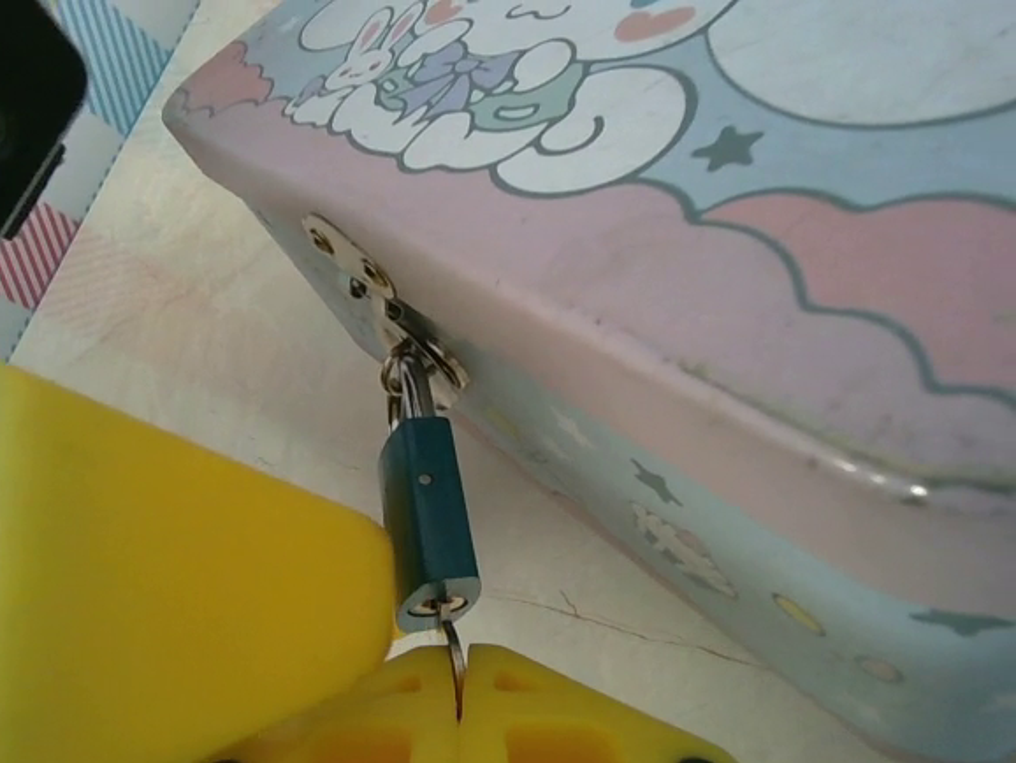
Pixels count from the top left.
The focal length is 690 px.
Prompt: How long is the padlock physically, in cm? Digits only.
Response: 4.3

Prompt: Depth reading at the padlock, in cm? Digits only.
Response: 9.4

